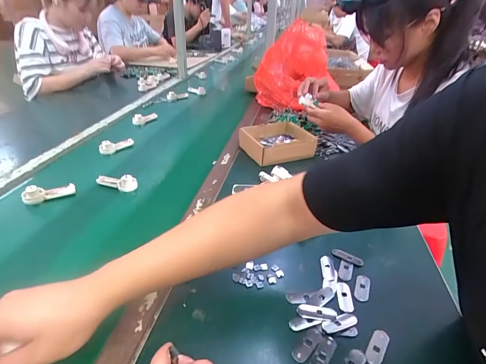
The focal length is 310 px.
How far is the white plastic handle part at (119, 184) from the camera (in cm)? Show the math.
Edges: (96, 182), (137, 182)
Real size ≈ 9.0 cm
Apparent size = 137 - 96 = 41 px
Depth = focal length × real size / apparent size = 310 × 9.0 / 41 = 68.0 cm
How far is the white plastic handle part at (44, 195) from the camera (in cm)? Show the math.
Edges: (21, 195), (75, 192)
Real size ≈ 11.1 cm
Apparent size = √((75 - 21)² + (195 - 192)²) = 54 px
Depth = focal length × real size / apparent size = 310 × 11.1 / 54 = 63.7 cm
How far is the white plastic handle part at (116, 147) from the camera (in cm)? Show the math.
Edges: (98, 147), (133, 144)
Real size ≈ 9.4 cm
Apparent size = √((133 - 98)² + (147 - 144)²) = 35 px
Depth = focal length × real size / apparent size = 310 × 9.4 / 35 = 83.3 cm
